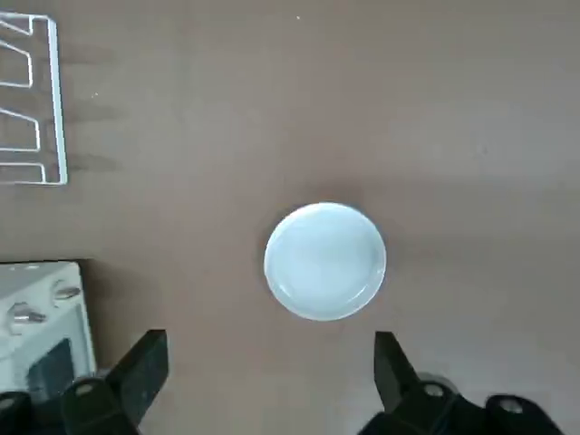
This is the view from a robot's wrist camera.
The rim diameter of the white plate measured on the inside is 16.9 cm.
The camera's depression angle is 80 degrees.
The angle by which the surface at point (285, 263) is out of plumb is 87 degrees.
